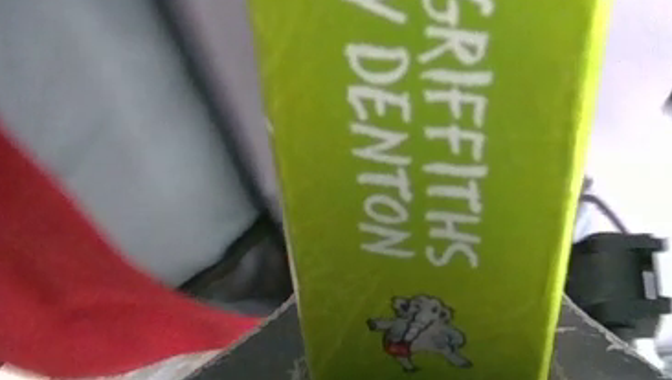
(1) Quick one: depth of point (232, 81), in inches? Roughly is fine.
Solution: About 17 in
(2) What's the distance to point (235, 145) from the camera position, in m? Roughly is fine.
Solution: About 0.45 m
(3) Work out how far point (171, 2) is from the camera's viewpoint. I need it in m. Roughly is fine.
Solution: About 0.42 m
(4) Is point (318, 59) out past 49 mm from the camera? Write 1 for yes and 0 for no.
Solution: 1
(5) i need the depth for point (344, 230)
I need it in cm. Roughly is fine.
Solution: About 7 cm
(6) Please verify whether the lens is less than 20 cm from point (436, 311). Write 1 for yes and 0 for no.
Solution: 1
